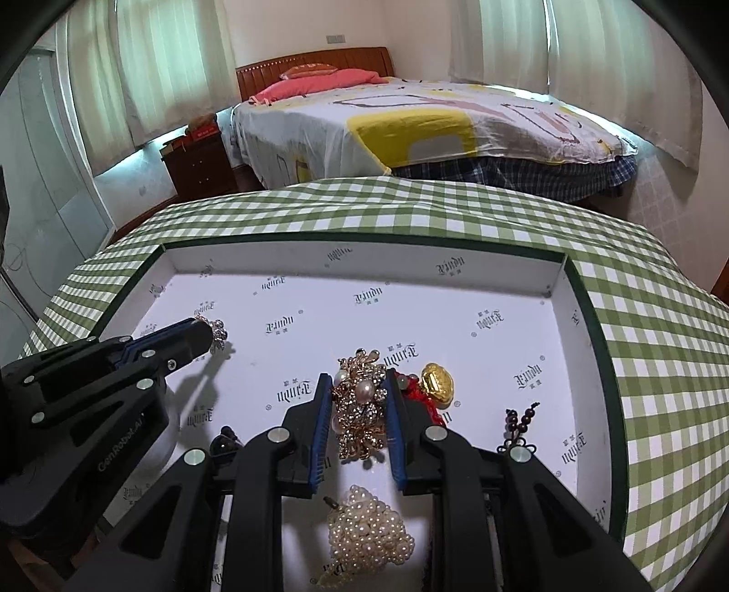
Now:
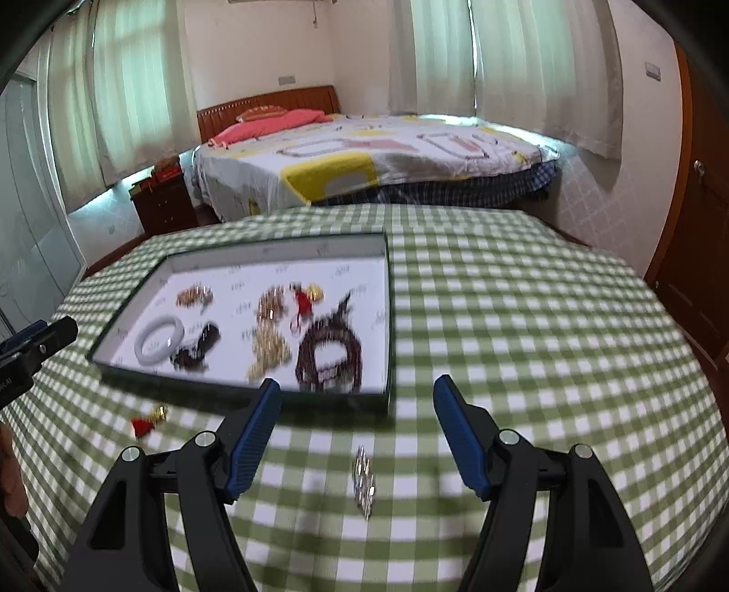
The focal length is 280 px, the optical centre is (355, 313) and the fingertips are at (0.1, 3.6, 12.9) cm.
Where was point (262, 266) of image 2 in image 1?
[328, 284]
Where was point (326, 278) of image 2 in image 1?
[463, 333]
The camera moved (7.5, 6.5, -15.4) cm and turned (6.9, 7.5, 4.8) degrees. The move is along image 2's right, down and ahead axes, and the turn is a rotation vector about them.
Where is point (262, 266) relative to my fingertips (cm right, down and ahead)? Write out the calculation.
Match in image 1: (328, 284)
Lens distortion: small
Without the rotation = (328, 284) rotated by (-6.9, -7.5, -4.8) degrees = (290, 322)
Shift in y = 322 - 266 = 56 px
Pixels from centre = 322 - 313 = 9 px
Depth = (focal length * move down - pixels from centre * move ahead) / shift = (280 * 6.5 - 9 * (-15.4)) / 56 = (1820 - (-138.6)) / 56 = 1958.6 / 56 = 35.0 cm
Right of the camera ≈ -12.2 cm
Down from the camera ≈ -6.1 cm
From the fingertips = (right, down, depth) - fingertips = (-12.2, -6.1, 35.0) - (0.1, 3.6, 12.9) = (-12.3, -9.7, 22.1) cm
Is that point where the fingertips would close? no
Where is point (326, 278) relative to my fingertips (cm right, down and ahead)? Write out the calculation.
Match in image 1: (463, 333)
Lens distortion: small
Without the rotation = (463, 333) rotated by (-6.9, -7.5, -4.8) degrees = (426, 358)
Shift in x = 426 - 326 = 100 px
Pixels from centre = 426 - 355 = 71 px
Depth = (focal length * move right - pixels from centre * move ahead) / shift = (280 * 7.5 - 71 * (-15.4)) / 100 = (2100 - (-1093.4)) / 100 = 3193.4 / 100 = 31.9 cm
Right of the camera = (x - centre x) * depth / focal length = (326 - 355) * 31.9 / 280 = -3.3 cm
Down from the camera = (y - centre y) * depth / focal length = (278 - 313) * 31.9 / 280 = -4.0 cm
From the fingertips = (right, down, depth) - fingertips = (-3.3, -4.0, 31.9) - (0.1, 3.6, 12.9) = (-3.4, -7.6, 19.0) cm
Is that point where the fingertips would close? no
